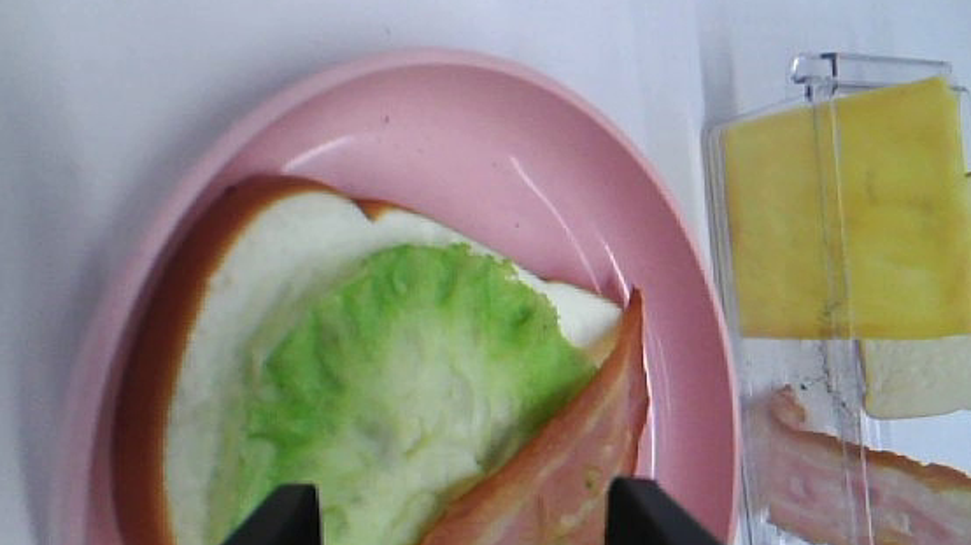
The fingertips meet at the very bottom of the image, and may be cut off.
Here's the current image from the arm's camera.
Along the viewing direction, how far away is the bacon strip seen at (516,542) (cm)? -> 21.2 cm
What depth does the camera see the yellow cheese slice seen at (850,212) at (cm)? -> 29.0 cm
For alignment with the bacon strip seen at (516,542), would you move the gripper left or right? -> right
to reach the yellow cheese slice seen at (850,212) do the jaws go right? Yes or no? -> yes
